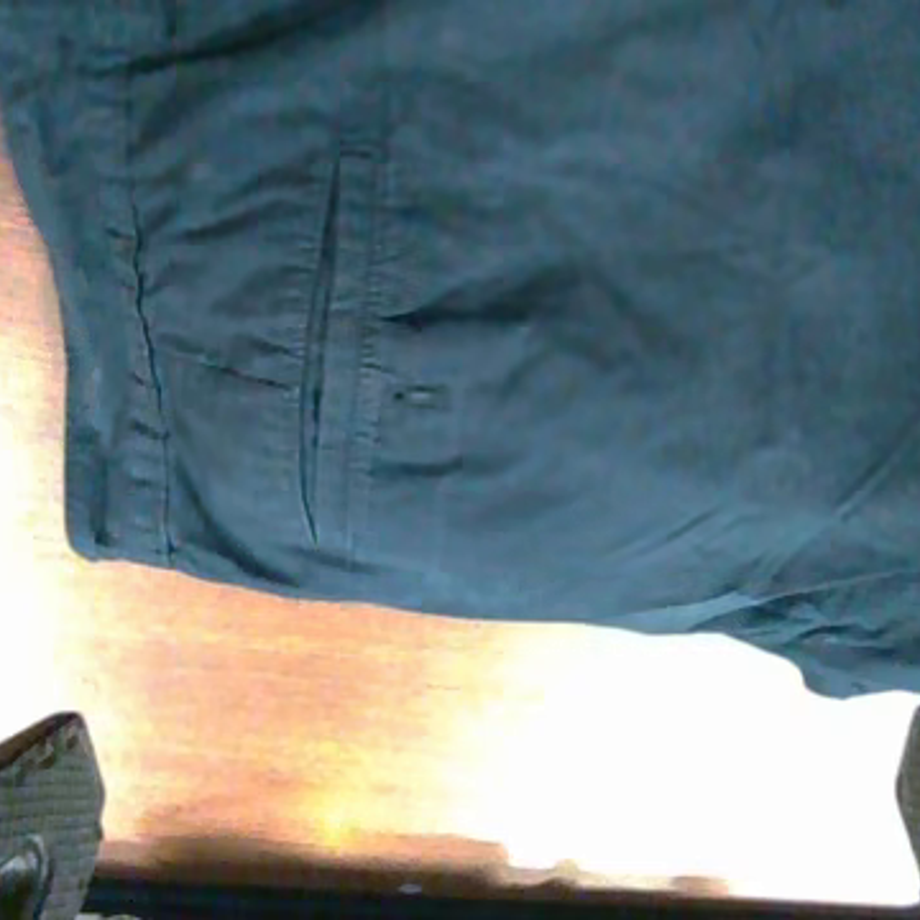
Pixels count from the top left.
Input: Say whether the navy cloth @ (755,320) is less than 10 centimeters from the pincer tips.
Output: no
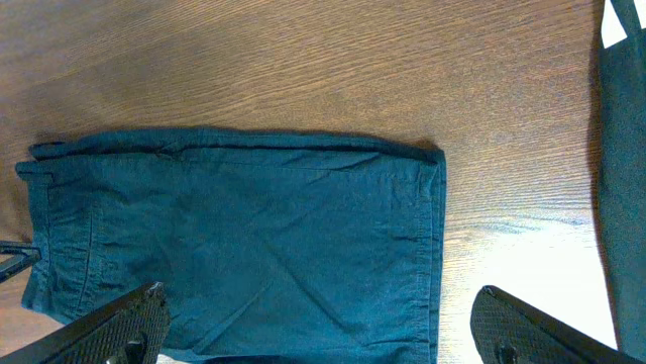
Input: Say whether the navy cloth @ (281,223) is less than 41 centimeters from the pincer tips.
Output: yes
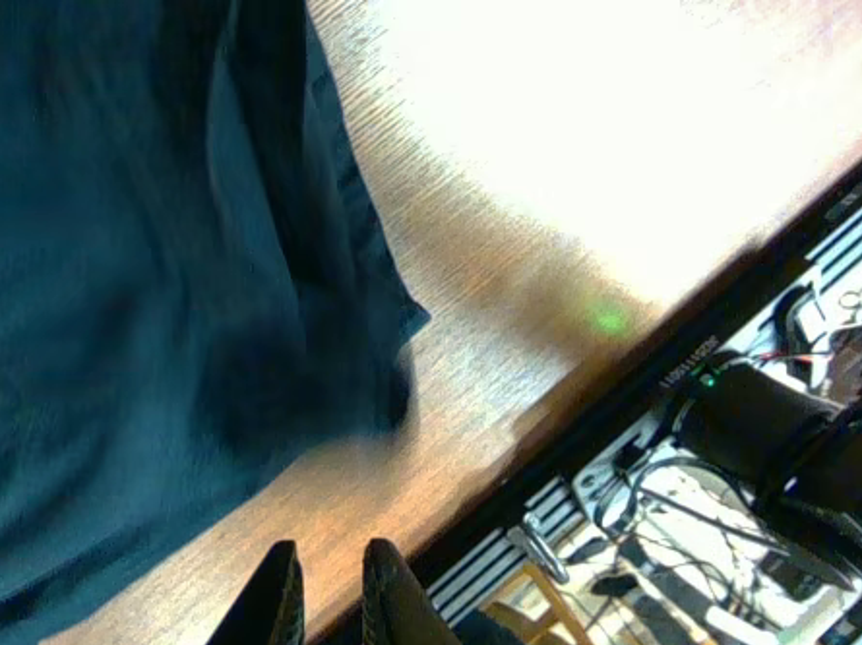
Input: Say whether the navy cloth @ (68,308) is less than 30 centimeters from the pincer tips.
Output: yes
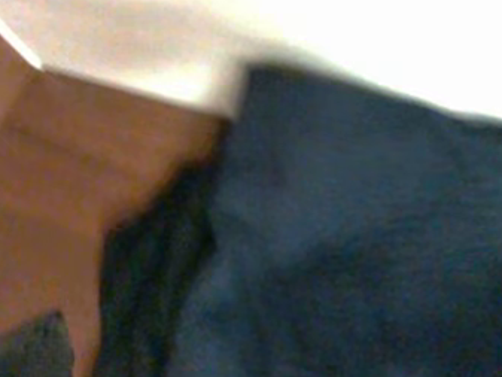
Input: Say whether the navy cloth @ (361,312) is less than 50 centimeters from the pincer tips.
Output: yes
